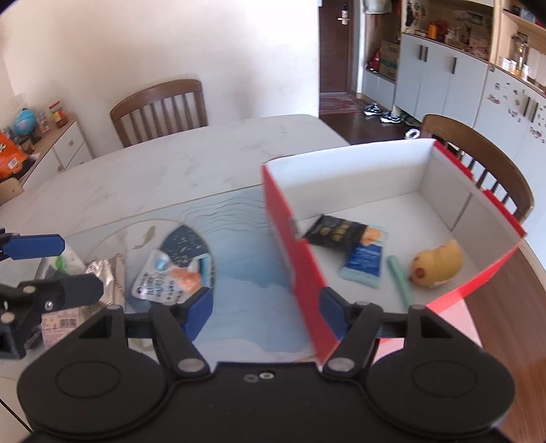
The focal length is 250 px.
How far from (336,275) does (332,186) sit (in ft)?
0.389

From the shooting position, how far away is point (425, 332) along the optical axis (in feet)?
0.236

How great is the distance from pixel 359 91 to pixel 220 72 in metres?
2.239

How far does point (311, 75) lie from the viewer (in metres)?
1.112

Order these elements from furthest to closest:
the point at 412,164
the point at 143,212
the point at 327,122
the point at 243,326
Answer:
1. the point at 327,122
2. the point at 143,212
3. the point at 412,164
4. the point at 243,326

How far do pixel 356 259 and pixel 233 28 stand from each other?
1140 millimetres

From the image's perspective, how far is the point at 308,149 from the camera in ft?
1.616

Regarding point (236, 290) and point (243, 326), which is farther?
point (236, 290)

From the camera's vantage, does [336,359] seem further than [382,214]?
No

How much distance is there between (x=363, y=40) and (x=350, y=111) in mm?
922

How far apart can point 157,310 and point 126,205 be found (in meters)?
0.410

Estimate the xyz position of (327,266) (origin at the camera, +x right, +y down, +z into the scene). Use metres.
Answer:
(0.073, 0.041, 0.303)

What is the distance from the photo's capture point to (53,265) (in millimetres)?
268

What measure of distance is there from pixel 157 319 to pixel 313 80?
1365 mm

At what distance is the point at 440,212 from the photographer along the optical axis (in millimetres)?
341

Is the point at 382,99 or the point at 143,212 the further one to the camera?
the point at 382,99

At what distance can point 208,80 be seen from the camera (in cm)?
103.2

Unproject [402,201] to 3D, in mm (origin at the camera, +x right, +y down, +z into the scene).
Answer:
(219, -52, 373)

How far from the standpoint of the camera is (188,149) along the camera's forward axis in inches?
20.86

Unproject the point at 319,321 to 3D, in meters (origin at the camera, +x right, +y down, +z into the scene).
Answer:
(0.045, 0.077, 0.210)

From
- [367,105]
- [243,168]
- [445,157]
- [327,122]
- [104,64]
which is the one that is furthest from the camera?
[367,105]

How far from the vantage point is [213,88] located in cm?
106.7

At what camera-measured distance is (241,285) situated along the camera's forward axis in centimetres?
30.2
